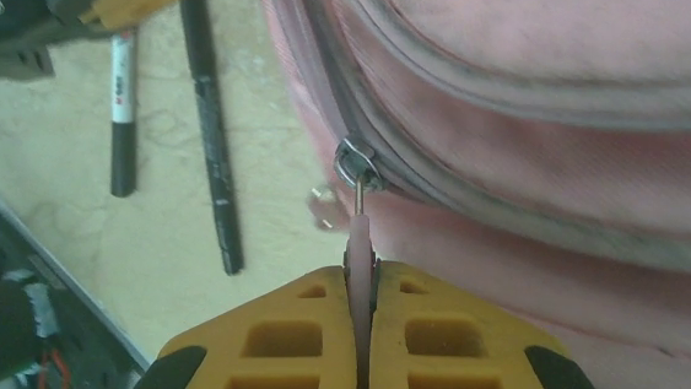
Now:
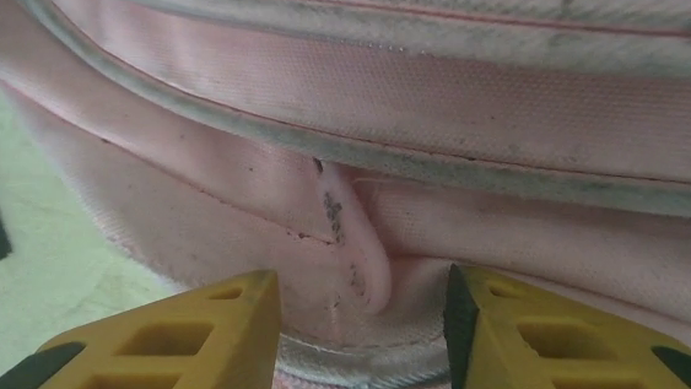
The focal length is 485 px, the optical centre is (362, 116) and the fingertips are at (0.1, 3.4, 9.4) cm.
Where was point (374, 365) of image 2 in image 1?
out of view
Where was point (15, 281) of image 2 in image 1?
[238, 298]
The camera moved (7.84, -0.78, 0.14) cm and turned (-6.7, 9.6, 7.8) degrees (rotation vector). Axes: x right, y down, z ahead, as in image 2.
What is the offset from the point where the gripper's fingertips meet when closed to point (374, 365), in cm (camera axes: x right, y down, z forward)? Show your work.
Same point in image 1: out of view, so can't triangulate
Depth ≈ 9.9 cm
Right of the camera = (x - centre x) × depth / focal length = (374 - 362) × 9.9 / 485 = 0.2 cm
Down from the camera = (y - centre y) × depth / focal length = (365 - 116) × 9.9 / 485 = 5.1 cm
Offset = (right, down, depth) - fingertips = (0.2, 5.1, 9.9) - (0.1, 3.4, 9.4) = (0.1, 1.7, 0.5) cm
Would the fingertips close on that exact spot? no
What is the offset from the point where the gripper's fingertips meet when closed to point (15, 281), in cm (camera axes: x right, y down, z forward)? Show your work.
Same point in image 1: (238, 298)
Lens distortion: small
Without the rotation = (238, 298) rotated by (6.7, -9.6, -7.8) degrees = (177, 264)
Parallax in x = 177 - 15 = 162 px
Pixels from centre = 177 - 362 = -185 px
Depth = (focal length × move right - pixels from centre × move ahead) / parallax = (485 × 7.84 - (-185) × 0.14) / 162 = (3802.4 - (-25.9)) / 162 = 3828.3 / 162 = 23.6 cm
Right of the camera ≈ -17.1 cm
Down from the camera ≈ 8.2 cm
Offset = (right, down, depth) - fingertips = (-17.1, 8.2, 23.6) - (0.1, 3.4, 9.4) = (-17.2, 4.8, 14.2) cm
Would the fingertips close on that exact spot? no
